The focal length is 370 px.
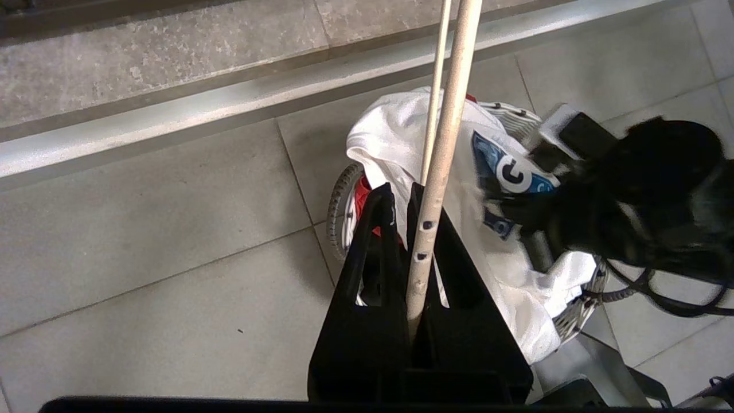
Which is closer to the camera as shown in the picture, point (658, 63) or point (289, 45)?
point (289, 45)

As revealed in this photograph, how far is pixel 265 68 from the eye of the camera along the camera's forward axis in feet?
1.72

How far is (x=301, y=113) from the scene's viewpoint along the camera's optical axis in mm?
810

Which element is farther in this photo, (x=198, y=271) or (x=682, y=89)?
(x=682, y=89)

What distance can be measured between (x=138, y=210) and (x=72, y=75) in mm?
328

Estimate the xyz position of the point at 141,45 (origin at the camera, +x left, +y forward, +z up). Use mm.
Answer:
(288, 475, 213)

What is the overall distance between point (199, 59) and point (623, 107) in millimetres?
1039

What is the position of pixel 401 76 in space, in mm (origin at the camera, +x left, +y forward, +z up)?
(-78, 812, 295)

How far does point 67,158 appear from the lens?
64.0 centimetres

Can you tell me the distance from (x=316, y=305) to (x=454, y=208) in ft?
1.61

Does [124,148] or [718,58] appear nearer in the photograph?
[124,148]

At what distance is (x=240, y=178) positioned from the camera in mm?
772

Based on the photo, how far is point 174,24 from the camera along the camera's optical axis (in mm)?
483

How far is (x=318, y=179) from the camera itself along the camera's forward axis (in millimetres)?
812

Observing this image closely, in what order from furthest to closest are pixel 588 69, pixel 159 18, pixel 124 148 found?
pixel 588 69, pixel 124 148, pixel 159 18

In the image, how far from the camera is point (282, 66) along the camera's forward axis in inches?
21.22

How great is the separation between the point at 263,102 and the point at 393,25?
29.4cm

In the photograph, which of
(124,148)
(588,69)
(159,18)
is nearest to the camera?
(159,18)

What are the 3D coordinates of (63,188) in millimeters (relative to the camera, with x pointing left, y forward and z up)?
(570, 699, 43)

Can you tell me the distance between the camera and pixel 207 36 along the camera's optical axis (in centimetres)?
49.4

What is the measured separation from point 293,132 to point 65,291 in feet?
1.74

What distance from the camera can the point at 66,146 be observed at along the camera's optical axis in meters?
0.62

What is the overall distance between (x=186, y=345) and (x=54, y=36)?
22.04 inches
